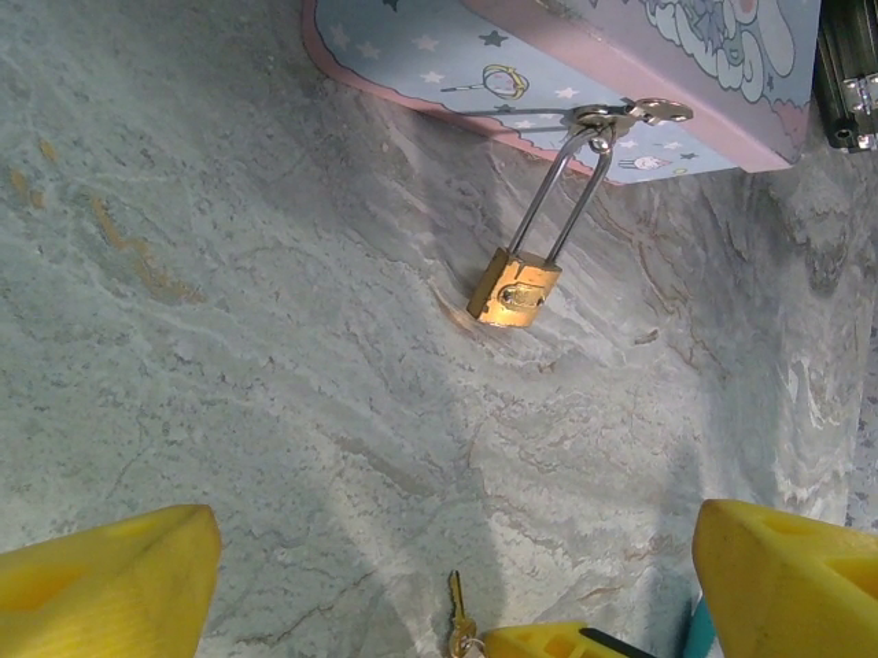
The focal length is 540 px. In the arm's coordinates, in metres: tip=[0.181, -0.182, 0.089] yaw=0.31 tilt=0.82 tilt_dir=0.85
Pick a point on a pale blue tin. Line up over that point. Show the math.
Pale blue tin: pixel (576, 56)
Spot straight below the gripper: (266, 442)
Offset right in the picture ~ 0.049 m
Offset up in the picture ~ 0.098 m
Picture right, in the arm's axes = (cos(yaw), sin(yaw)) = (cos(0.31), sin(0.31)) = (0.952, 0.305)
Picture up, in the arm's axes = (-sin(yaw), cos(yaw)) = (-0.305, 0.952)
Move = offset right * picture right + offset up * picture up = 0.049 * (0.952, 0.305) + 0.098 * (-0.305, 0.952) = (0.017, 0.108) m
New position = tip + move = (0.181, -0.182) + (0.017, 0.108) = (0.198, -0.074) m
Length of the move = sqrt(0.017**2 + 0.108**2) = 0.109 m
Lined up before moving (within 0.02 m)? 0.109 >= 0.02, so no
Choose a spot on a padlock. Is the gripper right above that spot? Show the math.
Padlock: pixel (515, 287)
Spot straight below the gripper: (266, 442)
Offset right in the picture ~ 0.080 m
Offset up in the picture ~ 0.045 m
Picture right, in the arm's axes = (cos(yaw), sin(yaw)) = (cos(0.31), sin(0.31)) = (0.952, 0.305)
Picture up, in the arm's axes = (-sin(yaw), cos(yaw)) = (-0.305, 0.952)
Move = offset right * picture right + offset up * picture up = 0.080 * (0.952, 0.305) + 0.045 * (-0.305, 0.952) = (0.062, 0.067) m
New position = tip + move = (0.181, -0.182) + (0.062, 0.067) = (0.243, -0.115) m
Length of the move = sqrt(0.062**2 + 0.067**2) = 0.091 m
Lined up (within 0.02 m)? 0.091 >= 0.02, so no
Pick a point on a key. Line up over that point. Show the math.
Key: pixel (458, 602)
Spot straight below the gripper: (266, 442)
Offset right in the picture ~ 0.074 m
Offset up in the picture ~ -0.075 m
Picture right, in the arm's axes = (cos(yaw), sin(yaw)) = (cos(0.31), sin(0.31)) = (0.952, 0.305)
Picture up, in the arm's axes = (-sin(yaw), cos(yaw)) = (-0.305, 0.952)
Move = offset right * picture right + offset up * picture up = 0.074 * (0.952, 0.305) + (-0.075) * (-0.305, 0.952) = (0.093, -0.049) m
New position = tip + move = (0.181, -0.182) + (0.093, -0.049) = (0.274, -0.231) m
Length of the move = sqrt(0.093**2 + (-0.049)**2) = 0.105 m
Lined up before moving (within 0.02 m)? 0.105 >= 0.02, so no
